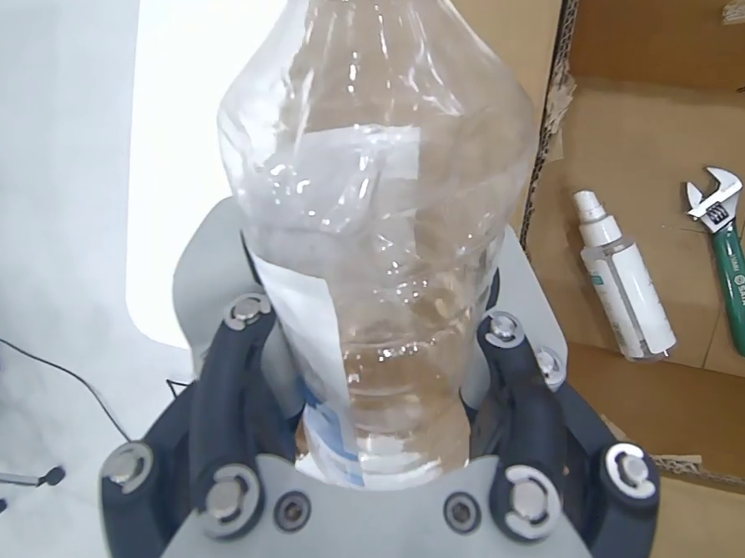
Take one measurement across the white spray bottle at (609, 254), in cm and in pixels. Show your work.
Physical span: about 13.6 cm
Edges: (582, 191), (654, 358)
Span in pixels = sqrt((654 - 582)^2 + (358 - 191)^2) = 182 px
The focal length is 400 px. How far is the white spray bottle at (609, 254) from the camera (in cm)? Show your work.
Depth = focal length * physical span / span in pixels = 400 * 13.6 / 182 = 29.9 cm
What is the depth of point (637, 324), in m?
0.292
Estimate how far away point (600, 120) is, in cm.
31.8
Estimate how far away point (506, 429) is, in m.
0.074
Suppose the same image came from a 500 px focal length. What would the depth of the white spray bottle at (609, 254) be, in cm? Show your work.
Depth = focal length * physical span / span in pixels = 500 * 13.6 / 182 = 37.4 cm
